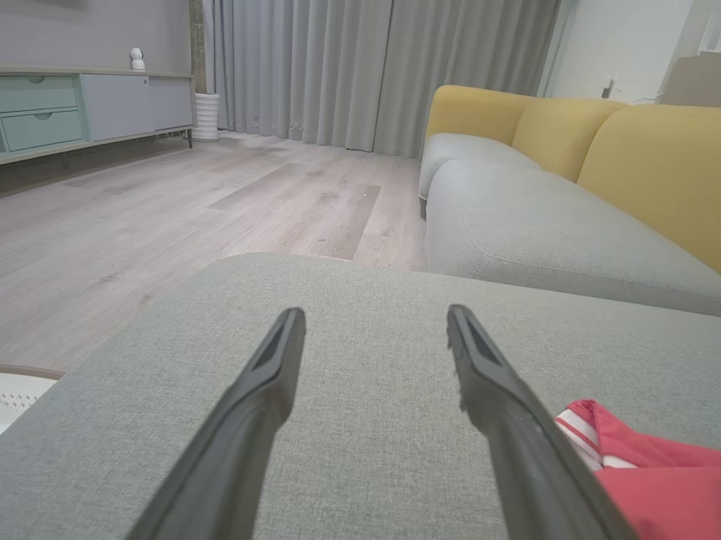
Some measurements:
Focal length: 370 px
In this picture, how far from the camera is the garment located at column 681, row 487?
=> 18.8 centimetres
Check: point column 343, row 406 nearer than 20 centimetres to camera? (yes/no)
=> No
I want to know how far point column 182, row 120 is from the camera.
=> 269.8 centimetres
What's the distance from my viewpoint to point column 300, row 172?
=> 260.1 centimetres
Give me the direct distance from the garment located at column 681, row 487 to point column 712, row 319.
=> 39.7 centimetres
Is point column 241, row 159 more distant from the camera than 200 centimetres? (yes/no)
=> Yes
